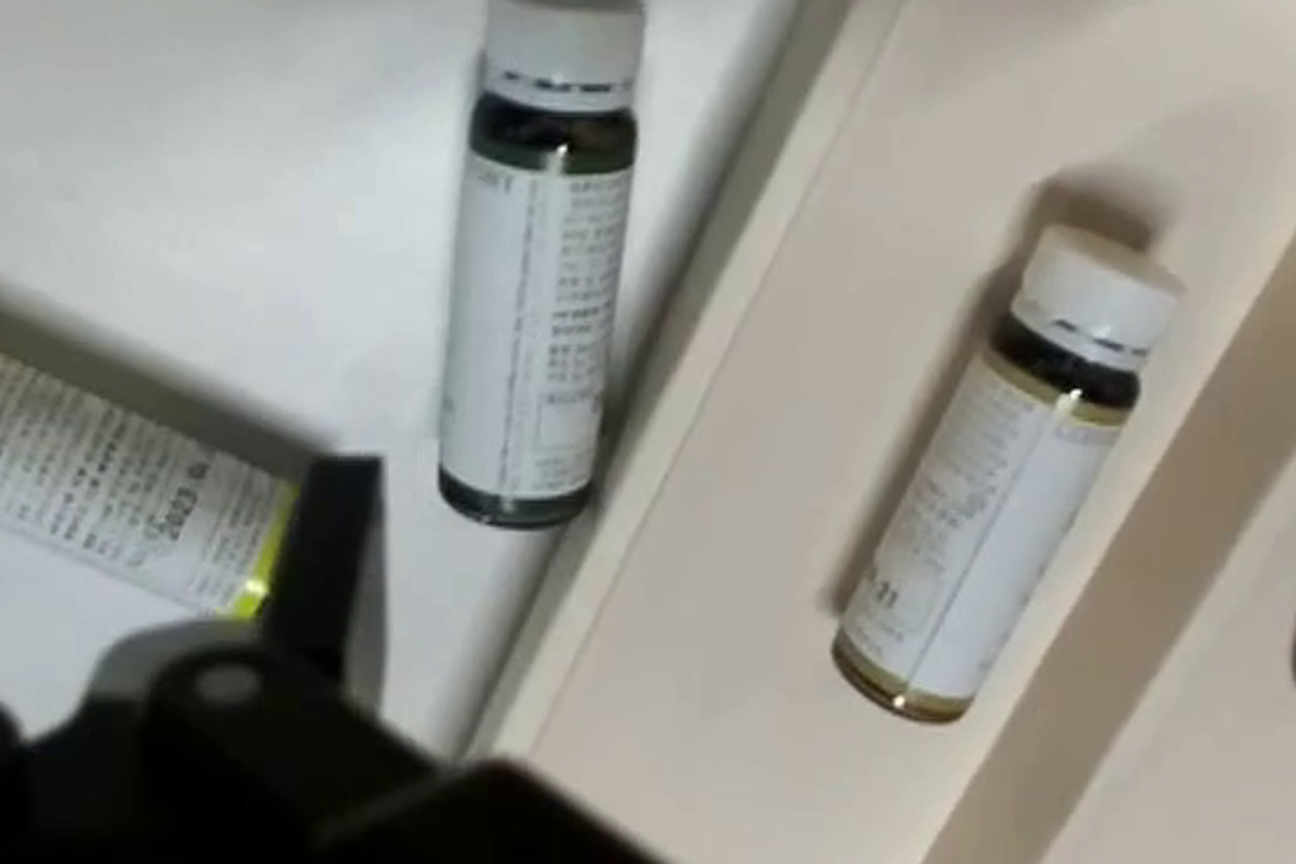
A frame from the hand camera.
### Compared with the small white-capped bottle, is the tan wooden tray located at x=758, y=792 down or up in the picture?
down

### Toward which side of the frame must the small white-capped bottle be moved to get to the tan wooden tray located at x=758, y=792? Say left or right.
left

### Based on the image, is the small white-capped bottle more than 5.2 centimeters across?
no

